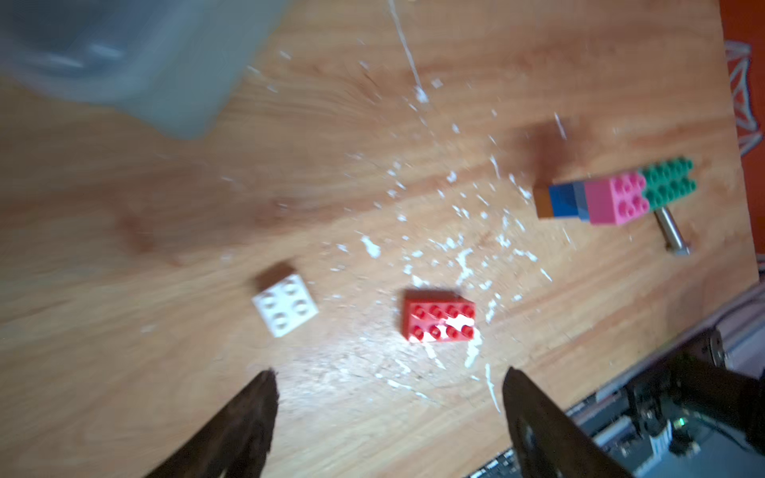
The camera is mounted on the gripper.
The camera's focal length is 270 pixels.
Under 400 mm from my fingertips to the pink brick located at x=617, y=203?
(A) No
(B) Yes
B
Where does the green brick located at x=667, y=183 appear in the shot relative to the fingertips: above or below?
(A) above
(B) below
A
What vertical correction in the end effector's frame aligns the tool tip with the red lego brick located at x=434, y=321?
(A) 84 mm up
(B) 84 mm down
B
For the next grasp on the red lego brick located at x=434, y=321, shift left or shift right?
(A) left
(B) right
B
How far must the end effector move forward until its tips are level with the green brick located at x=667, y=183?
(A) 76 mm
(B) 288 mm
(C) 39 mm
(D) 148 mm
D
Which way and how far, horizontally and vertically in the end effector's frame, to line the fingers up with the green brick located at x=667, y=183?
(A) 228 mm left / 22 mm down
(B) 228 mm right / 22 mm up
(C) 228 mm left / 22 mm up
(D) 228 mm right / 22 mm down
B
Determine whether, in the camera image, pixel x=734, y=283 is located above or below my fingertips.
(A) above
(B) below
A
